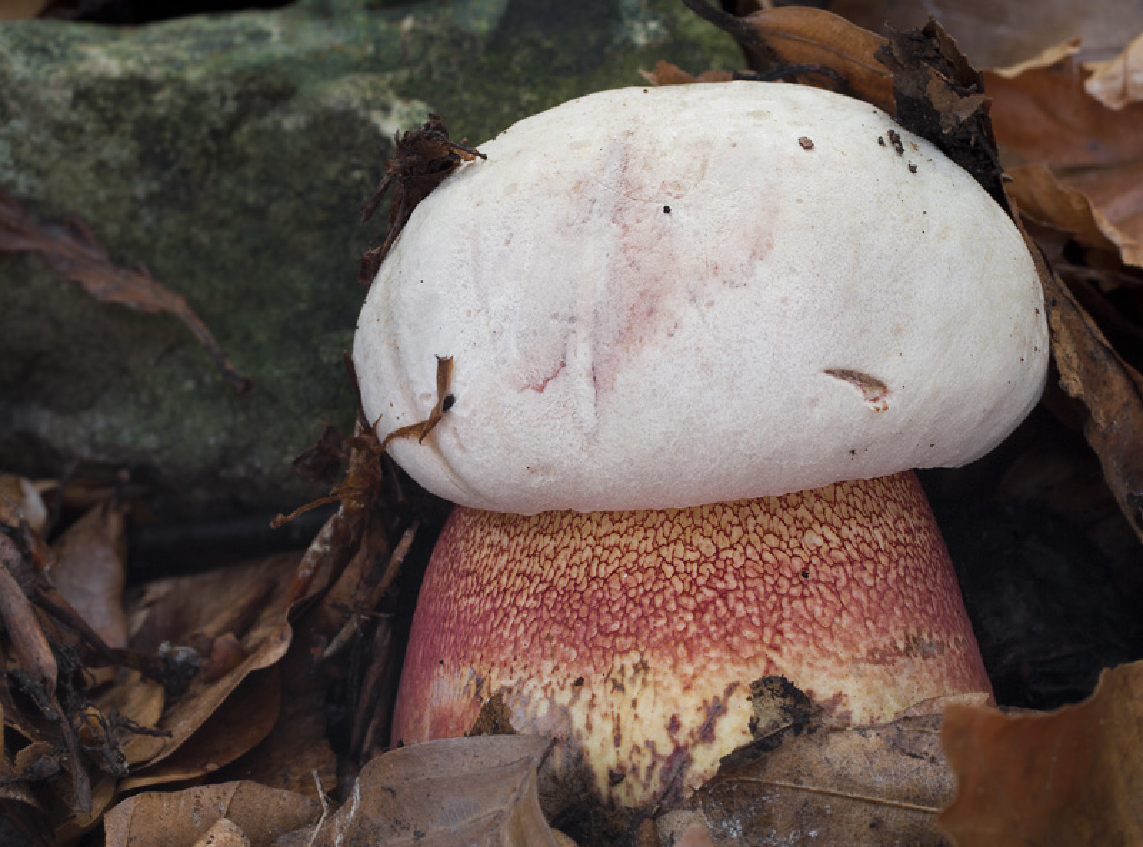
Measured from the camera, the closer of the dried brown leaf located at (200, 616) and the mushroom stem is the mushroom stem.
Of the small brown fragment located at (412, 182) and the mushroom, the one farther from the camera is the small brown fragment.
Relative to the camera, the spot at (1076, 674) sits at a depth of 25.1 cm.
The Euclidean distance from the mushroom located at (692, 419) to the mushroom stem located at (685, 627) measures 3.5 cm.
